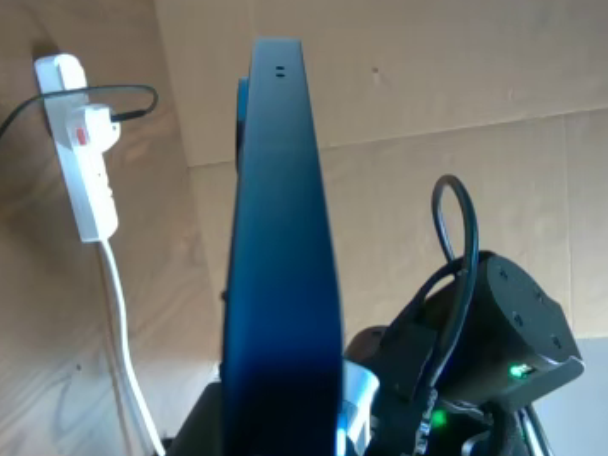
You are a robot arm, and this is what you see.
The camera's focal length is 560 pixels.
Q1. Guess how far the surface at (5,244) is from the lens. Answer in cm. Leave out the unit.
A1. 47.7

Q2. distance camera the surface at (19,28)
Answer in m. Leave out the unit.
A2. 0.533

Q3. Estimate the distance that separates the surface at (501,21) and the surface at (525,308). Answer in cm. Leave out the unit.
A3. 74.6

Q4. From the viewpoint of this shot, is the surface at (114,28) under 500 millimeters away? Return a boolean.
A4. False

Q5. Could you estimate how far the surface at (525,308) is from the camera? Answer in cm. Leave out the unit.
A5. 26.4

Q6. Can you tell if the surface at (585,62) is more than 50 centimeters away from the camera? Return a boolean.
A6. True

